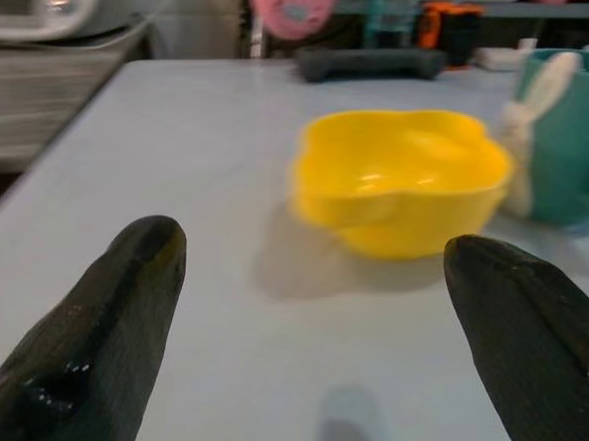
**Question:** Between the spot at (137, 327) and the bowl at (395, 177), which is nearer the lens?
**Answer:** the spot at (137, 327)

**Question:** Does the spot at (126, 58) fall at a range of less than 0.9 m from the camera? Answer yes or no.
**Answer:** yes

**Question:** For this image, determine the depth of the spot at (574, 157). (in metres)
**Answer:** 0.23 m

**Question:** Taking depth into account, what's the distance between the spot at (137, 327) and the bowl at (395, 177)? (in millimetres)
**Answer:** 220 mm

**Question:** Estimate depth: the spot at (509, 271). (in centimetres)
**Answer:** 8 cm

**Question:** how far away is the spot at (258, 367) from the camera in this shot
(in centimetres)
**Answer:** 16 cm

